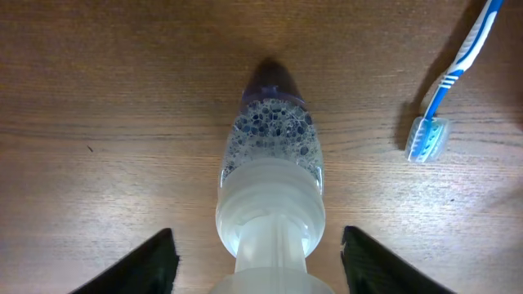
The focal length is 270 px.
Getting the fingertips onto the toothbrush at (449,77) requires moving 13 centimetres to the right, 4 centimetres up and 12 centimetres forward.
